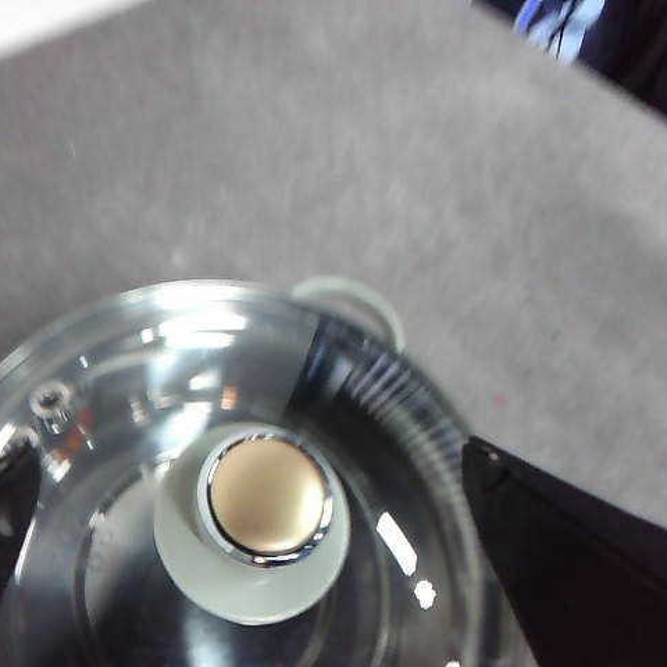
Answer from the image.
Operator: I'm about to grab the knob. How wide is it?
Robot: I'd estimate 0.071 m.
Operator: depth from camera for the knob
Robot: It's roughly 0.210 m from the lens.
